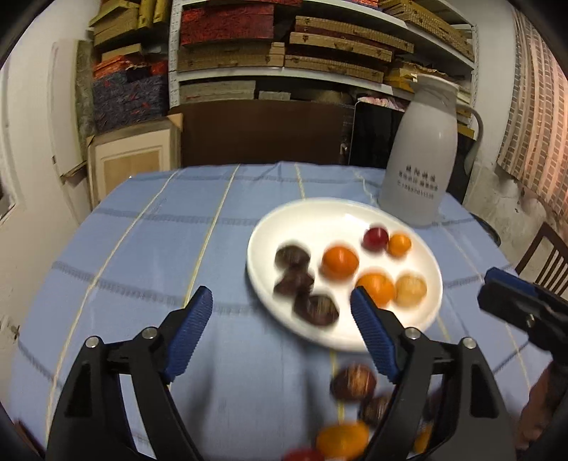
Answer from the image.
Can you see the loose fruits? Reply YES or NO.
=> YES.
